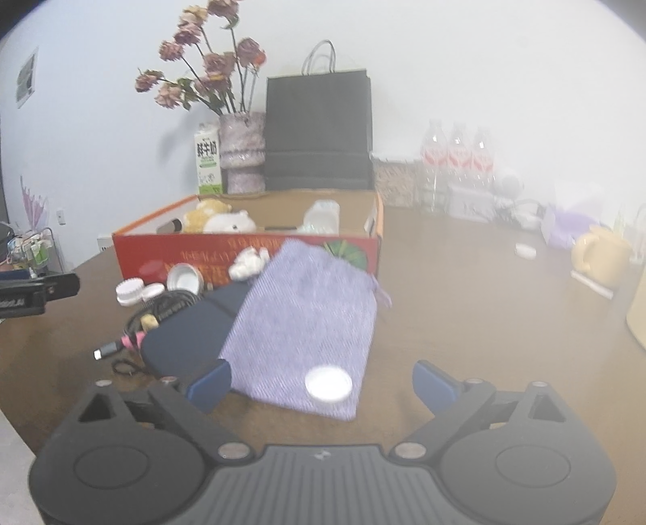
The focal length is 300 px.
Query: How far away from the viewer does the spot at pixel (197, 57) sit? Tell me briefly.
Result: Roughly 66.9 centimeters from the viewpoint.
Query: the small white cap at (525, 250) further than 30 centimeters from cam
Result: Yes.
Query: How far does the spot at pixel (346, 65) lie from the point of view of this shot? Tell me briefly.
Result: The spot at pixel (346, 65) sits about 61.8 centimeters away.
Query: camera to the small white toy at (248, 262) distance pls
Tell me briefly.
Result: It's roughly 26.3 centimeters from the lens.
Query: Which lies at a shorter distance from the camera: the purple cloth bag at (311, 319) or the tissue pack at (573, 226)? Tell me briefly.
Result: The purple cloth bag is closer to the camera.
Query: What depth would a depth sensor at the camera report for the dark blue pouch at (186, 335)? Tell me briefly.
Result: Estimated at 20.2 centimeters.
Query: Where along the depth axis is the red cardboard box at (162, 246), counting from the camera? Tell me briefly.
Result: 30.5 centimeters from the camera.
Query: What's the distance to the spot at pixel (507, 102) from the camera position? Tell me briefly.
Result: Depth: 55.1 centimeters.
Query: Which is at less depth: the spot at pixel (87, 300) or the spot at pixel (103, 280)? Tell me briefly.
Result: The spot at pixel (87, 300) is the nearer one.
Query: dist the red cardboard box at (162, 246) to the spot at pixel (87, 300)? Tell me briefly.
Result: Roughly 15.5 centimeters in a straight line.
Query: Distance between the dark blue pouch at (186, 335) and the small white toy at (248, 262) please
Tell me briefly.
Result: My estimate is 9.0 centimeters.
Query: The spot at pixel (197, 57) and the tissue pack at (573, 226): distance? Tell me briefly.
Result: My estimate is 111.8 centimeters.
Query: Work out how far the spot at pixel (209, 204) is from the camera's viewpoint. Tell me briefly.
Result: About 46.0 centimeters.
